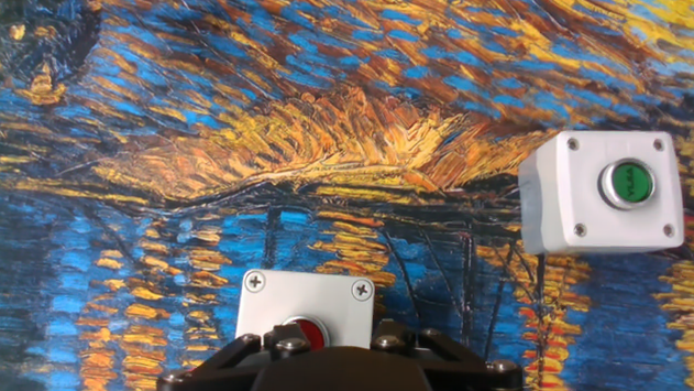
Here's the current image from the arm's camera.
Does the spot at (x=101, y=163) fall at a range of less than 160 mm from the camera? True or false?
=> False
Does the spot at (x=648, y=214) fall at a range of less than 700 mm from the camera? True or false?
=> True
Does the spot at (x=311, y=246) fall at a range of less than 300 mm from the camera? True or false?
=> False
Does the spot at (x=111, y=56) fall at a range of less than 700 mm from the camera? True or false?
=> True
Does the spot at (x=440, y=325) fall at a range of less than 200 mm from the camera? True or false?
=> False
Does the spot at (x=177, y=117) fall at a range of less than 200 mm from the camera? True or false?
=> False
